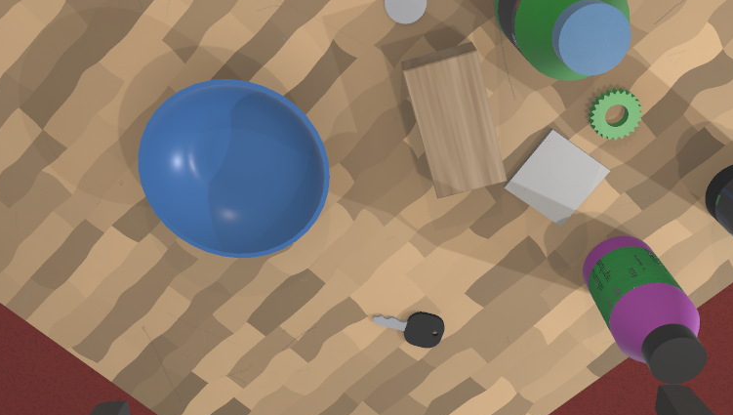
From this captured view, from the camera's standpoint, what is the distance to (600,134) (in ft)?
1.381

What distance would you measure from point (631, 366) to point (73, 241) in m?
1.314

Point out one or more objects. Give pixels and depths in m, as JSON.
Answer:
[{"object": "gear", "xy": [605, 104], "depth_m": 0.409}, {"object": "coin", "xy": [405, 1], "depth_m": 0.393}, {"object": "tile", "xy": [556, 178], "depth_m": 0.434}, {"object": "bowl", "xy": [233, 168], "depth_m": 0.434}, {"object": "block", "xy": [454, 119], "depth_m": 0.396}, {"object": "bottle", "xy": [564, 20], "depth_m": 0.290}]

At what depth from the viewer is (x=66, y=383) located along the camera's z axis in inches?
60.37

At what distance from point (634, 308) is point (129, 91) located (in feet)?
1.049

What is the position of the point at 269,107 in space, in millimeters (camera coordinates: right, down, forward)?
(-57, -59, 412)

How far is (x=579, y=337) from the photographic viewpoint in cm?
48.4

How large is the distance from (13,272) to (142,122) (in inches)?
5.76

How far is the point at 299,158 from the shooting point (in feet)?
1.401

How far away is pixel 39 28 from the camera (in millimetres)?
406

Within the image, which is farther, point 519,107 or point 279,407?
point 279,407

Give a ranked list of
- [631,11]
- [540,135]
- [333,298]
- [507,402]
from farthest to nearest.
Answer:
[507,402] > [333,298] > [540,135] > [631,11]

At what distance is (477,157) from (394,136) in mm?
55

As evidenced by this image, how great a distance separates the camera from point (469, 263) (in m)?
0.462

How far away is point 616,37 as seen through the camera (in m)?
0.290

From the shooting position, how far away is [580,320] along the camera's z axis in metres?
0.479

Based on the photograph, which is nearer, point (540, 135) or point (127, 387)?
point (540, 135)

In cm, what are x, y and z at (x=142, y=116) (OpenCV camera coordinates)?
(-13.6, -5.5, 42.6)
